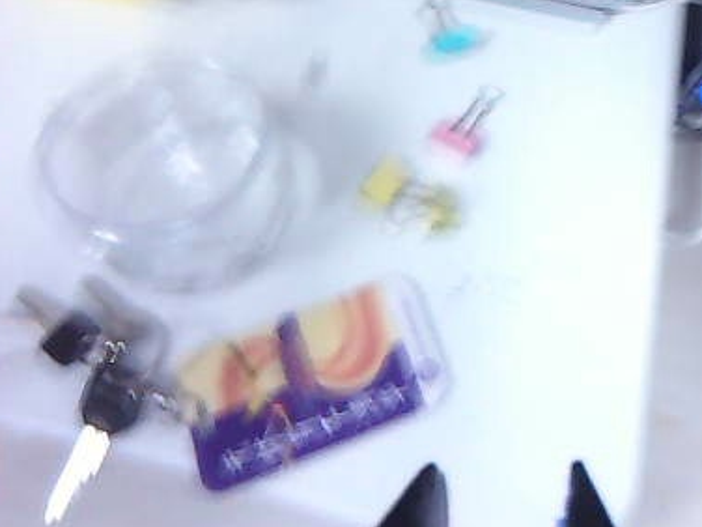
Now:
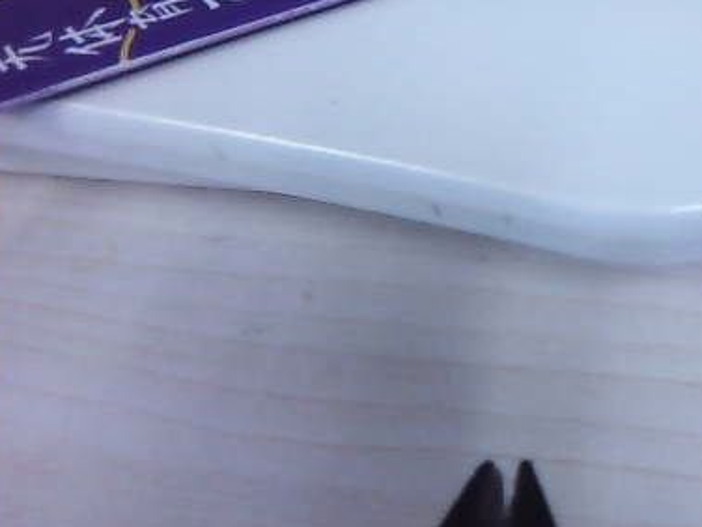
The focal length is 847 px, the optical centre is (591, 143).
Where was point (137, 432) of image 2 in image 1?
out of view
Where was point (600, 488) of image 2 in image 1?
out of view
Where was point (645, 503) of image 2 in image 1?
out of view
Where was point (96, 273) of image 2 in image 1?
[236, 512]
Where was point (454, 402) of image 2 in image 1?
out of view
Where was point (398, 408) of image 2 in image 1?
out of view
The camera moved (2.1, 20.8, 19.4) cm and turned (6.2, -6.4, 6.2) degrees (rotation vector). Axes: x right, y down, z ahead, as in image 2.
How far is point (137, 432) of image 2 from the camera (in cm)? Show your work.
Match in image 1: out of view, so can't triangulate
Depth by eye ≈ 19.1 cm
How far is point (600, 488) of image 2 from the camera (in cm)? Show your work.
Match in image 1: out of view, so can't triangulate
Depth by eye ≈ 17.9 cm
